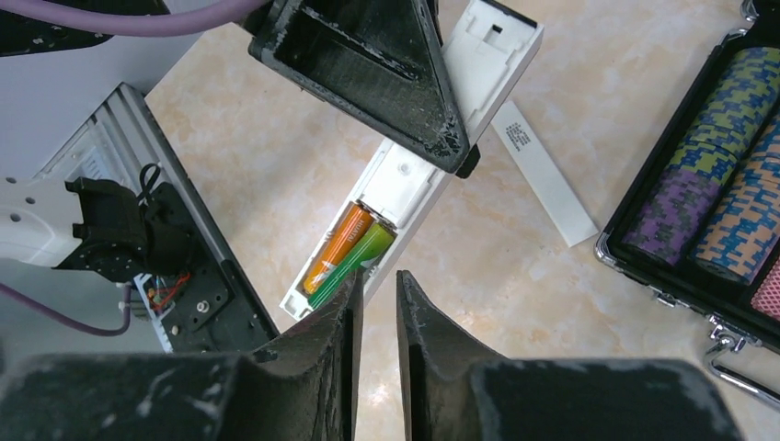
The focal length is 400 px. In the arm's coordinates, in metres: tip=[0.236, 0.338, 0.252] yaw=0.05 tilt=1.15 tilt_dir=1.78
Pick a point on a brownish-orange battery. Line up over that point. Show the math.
Brownish-orange battery: pixel (356, 224)
Spot straight below the gripper: (470, 306)
Offset right in the picture ≈ -0.011 m
Offset up in the picture ≈ 0.023 m
Picture right, in the arm's axes = (cos(yaw), sin(yaw)) = (cos(0.05), sin(0.05)) = (0.999, 0.050)
Picture up, in the arm's axes = (-sin(yaw), cos(yaw)) = (-0.050, 0.999)
Move = offset right · picture right + offset up · picture up = -0.011 · (0.999, 0.050) + 0.023 · (-0.050, 0.999) = (-0.012, 0.022) m
Goal = tip + move = (0.236, 0.338) + (-0.012, 0.022) = (0.224, 0.360) m
Length of the move = √((-0.012)² + 0.022²) = 0.025 m
Lined up before moving (within 0.02 m)? 0.025 ≥ 0.02, so no
